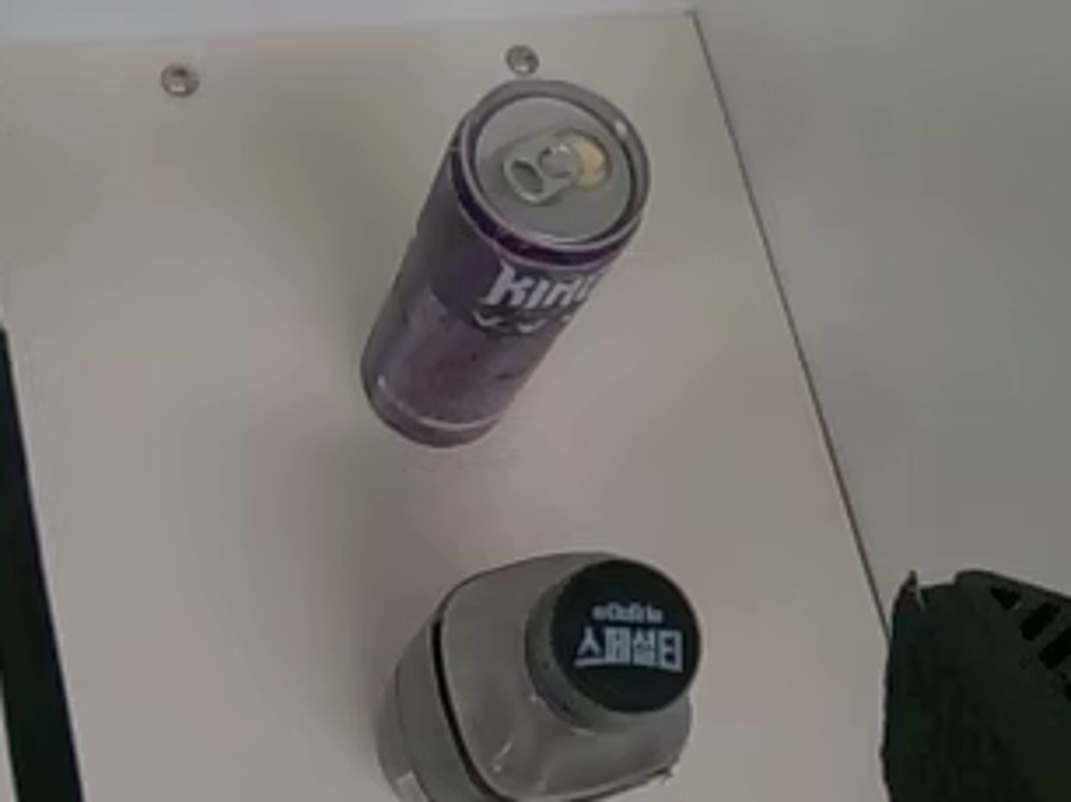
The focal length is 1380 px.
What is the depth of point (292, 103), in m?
0.533
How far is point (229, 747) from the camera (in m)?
0.455
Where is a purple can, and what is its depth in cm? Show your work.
Position in the image: (533, 204)
Endpoints: (417, 230), (582, 299)
Apparent span = √((582 − 417)² + (299 − 230)²) = 179 px
Real span ≈ 5.2 cm
Distance = focal length × real span ÷ apparent span = 1380 × 5.2 ÷ 179 = 40.1 cm
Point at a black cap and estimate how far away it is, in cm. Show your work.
Position in the image: (628, 632)
Endpoints: (552, 619), (698, 656)
Apparent span = √((698 − 552)² + (656 − 619)²) = 151 px
Real span ≈ 3.7 cm
Distance = focal length × real span ÷ apparent span = 1380 × 3.7 ÷ 151 = 33.8 cm
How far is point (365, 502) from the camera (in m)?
0.493
